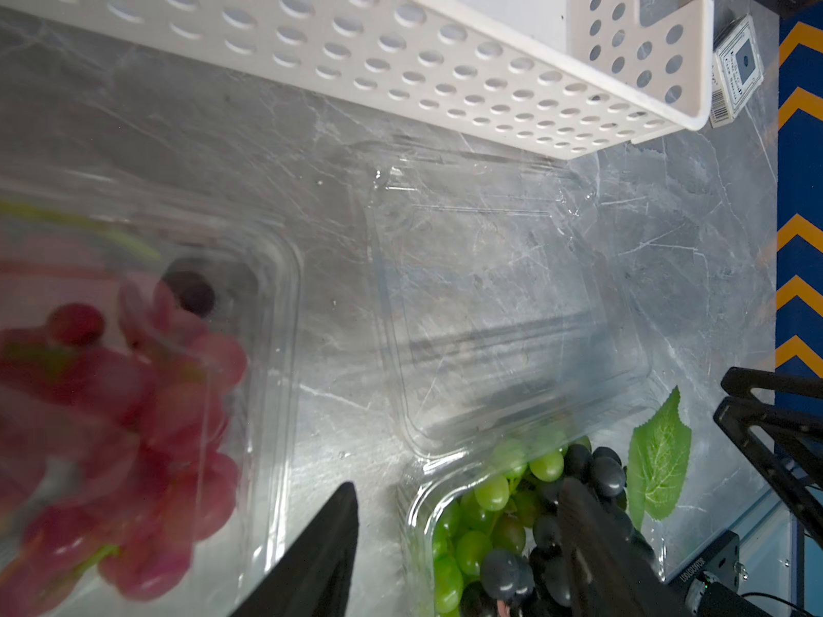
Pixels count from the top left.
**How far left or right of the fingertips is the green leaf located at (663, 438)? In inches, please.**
The left/right gap between the gripper fingers and the green leaf located at (663, 438) measures 4.7 inches to the right.

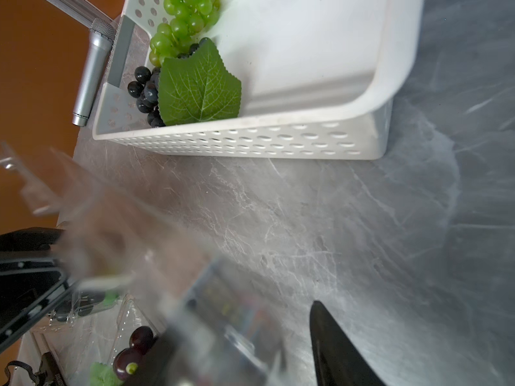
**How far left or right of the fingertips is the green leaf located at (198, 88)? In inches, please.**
The left/right gap between the gripper fingers and the green leaf located at (198, 88) measures 1.9 inches to the left.

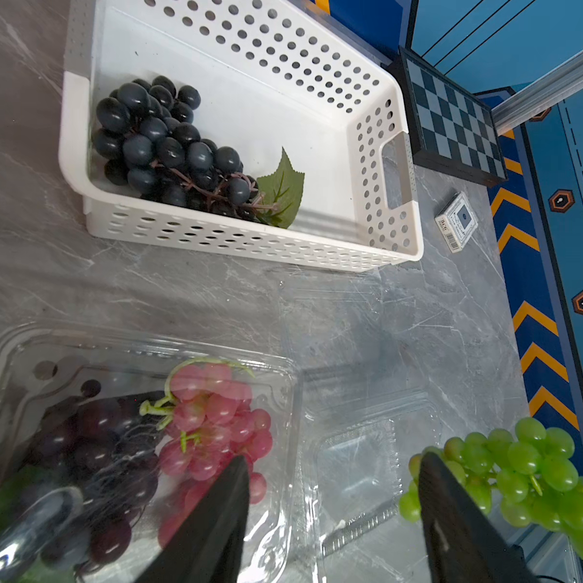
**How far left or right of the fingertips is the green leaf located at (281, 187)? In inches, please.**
The left/right gap between the gripper fingers and the green leaf located at (281, 187) measures 2.0 inches to the left.

